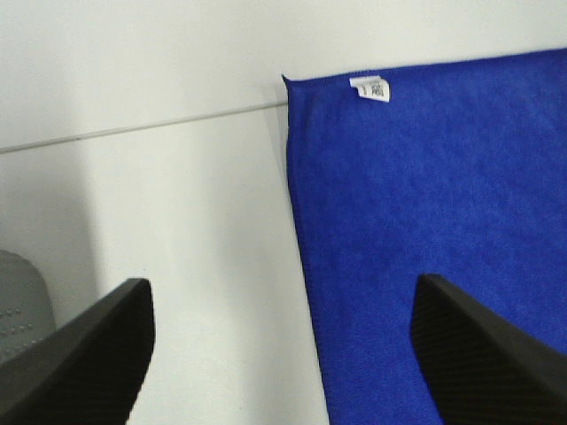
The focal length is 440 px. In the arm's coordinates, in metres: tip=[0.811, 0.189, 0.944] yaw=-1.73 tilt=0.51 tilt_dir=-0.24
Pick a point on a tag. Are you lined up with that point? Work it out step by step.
Tag: at (373, 88)
Spot straight below the gripper: (262, 274)
Offset right in the picture ≈ 0.088 m
Offset up in the picture ≈ 0.152 m
Picture right, in the arm's axes = (cos(yaw), sin(yaw)) = (cos(-1.73), sin(-1.73)) = (-0.159, -0.987)
Picture up, in the arm's axes = (-sin(yaw), cos(yaw)) = (0.987, -0.159)
Move = offset right * picture right + offset up * picture up = 0.088 * (-0.159, -0.987) + 0.152 * (0.987, -0.159) = (0.136, -0.111) m
Target = tip + move = (0.811, 0.189) + (0.136, -0.111) = (0.947, 0.078) m
Length of the move = sqrt(0.136^2 + (-0.111)^2) = 0.176 m
Lined up (within 0.02 m)? 0.176 >= 0.02, so no
